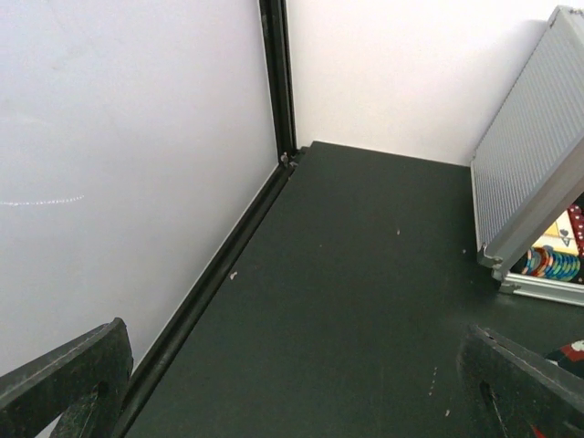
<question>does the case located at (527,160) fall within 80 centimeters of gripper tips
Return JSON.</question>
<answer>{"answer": true}</answer>
